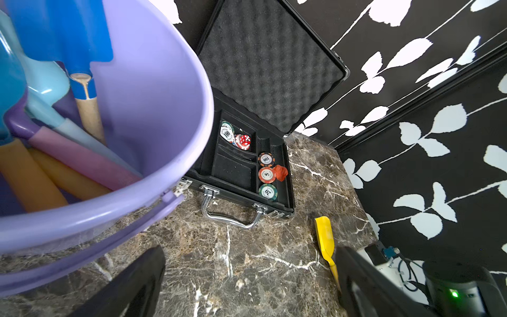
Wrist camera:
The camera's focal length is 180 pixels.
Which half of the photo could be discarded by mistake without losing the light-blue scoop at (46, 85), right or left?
right
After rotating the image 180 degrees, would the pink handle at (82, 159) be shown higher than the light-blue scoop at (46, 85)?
yes
